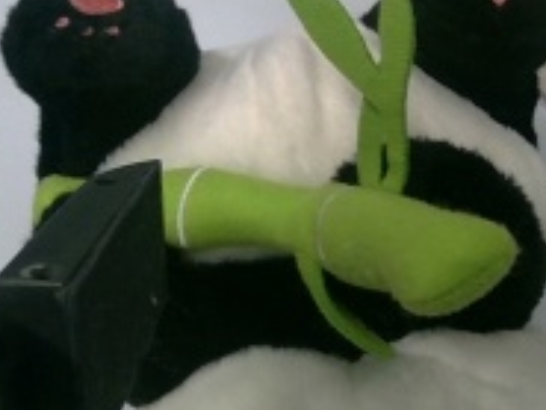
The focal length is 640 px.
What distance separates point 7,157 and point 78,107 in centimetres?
15.5

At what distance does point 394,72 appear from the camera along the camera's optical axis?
13.5 centimetres

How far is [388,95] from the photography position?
0.136 m

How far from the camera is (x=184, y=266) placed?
14.6 centimetres

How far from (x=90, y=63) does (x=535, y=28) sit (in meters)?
0.104

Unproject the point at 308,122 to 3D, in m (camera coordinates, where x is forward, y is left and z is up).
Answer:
(0.144, -0.008, 0.019)

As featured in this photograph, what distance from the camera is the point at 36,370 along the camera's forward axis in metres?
0.068

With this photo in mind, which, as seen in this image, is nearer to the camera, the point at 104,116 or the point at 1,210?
the point at 104,116

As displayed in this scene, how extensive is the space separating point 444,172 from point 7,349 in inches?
3.99

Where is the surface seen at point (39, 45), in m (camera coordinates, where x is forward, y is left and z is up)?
(0.154, 0.056, 0.039)

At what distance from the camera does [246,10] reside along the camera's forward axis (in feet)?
1.043

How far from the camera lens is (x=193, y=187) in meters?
0.139

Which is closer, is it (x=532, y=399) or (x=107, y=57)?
(x=532, y=399)

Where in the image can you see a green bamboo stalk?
(337, 231)

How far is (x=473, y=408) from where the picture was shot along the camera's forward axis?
125mm

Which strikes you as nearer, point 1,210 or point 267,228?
point 267,228

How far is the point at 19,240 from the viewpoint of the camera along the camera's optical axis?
0.272 metres
